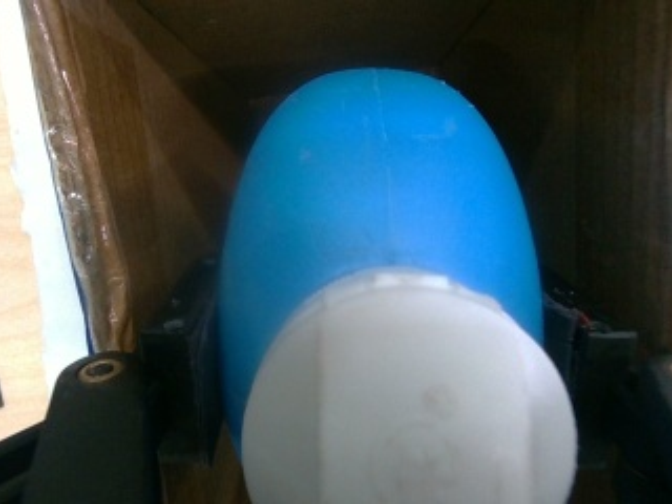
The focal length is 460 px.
Could you tell me how far apart the spot at (x=131, y=192) and the box at (x=103, y=190) really are? Answer: 8 millimetres
Camera distance of the blue bottle at (x=379, y=211)? Answer: 60 millimetres
Does the spot at (x=154, y=74) lie farther from the camera than the box at (x=103, y=190)? Answer: yep
The spot at (x=177, y=129) nearer to the lens than the spot at (x=435, y=183)? Answer: nope
